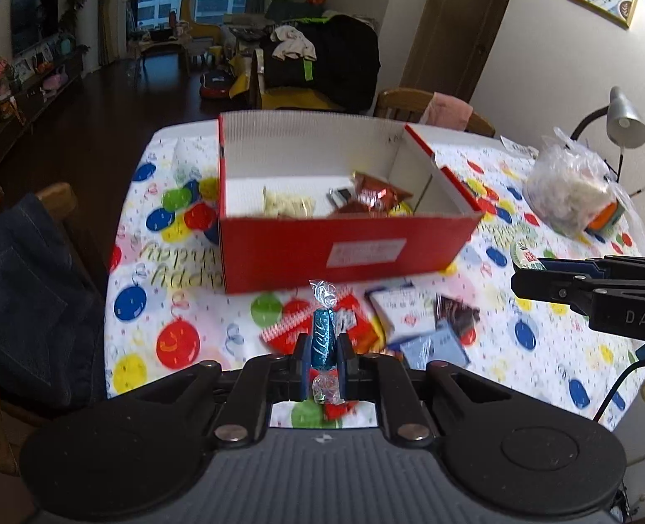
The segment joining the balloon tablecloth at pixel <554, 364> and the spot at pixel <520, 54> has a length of 1288 millimetres.
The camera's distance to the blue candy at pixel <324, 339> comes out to 138 millimetres.
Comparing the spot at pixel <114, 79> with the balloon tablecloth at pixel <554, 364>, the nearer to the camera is the balloon tablecloth at pixel <554, 364>.
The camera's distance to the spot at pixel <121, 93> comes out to 2279 millimetres.
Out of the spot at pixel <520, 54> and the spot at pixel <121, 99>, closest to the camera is the spot at pixel <520, 54>.
